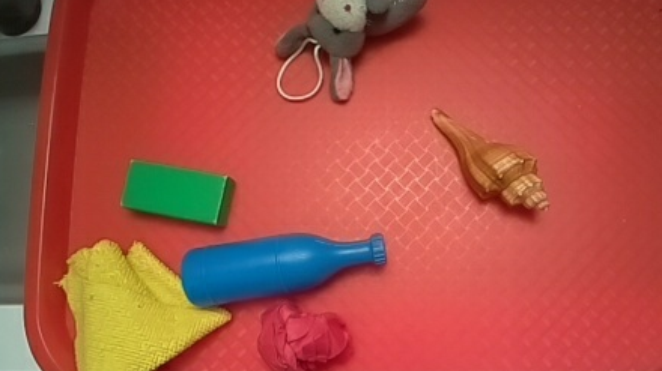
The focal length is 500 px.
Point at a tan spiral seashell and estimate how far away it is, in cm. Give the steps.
Pixel: (492, 165)
Opposite edges: (473, 191), (497, 142)
Span in pixels = √((497 - 473)² + (191 - 142)²) = 55 px
True span ≈ 3.3 cm
Distance from the camera = focal length × true span / span in pixels = 500 × 3.3 / 55 = 30.0 cm
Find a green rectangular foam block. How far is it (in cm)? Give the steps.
Pixel: (178, 194)
Opposite edges: (126, 184), (229, 203)
Span in pixels = √((229 - 126)² + (203 - 184)²) = 105 px
True span ≈ 7.0 cm
Distance from the camera = focal length × true span / span in pixels = 500 × 7.0 / 105 = 33.3 cm
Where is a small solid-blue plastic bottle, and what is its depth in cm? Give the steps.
Pixel: (276, 266)
Opposite edges: (183, 281), (386, 247)
Span in pixels = √((386 - 183)² + (281 - 247)²) = 206 px
True span ≈ 12.3 cm
Distance from the camera = focal length × true span / span in pixels = 500 × 12.3 / 206 = 29.9 cm
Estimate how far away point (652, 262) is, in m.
0.31
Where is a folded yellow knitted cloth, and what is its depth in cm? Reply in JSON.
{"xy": [128, 317], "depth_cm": 29.6}
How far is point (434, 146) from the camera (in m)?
0.32
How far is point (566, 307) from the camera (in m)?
0.31
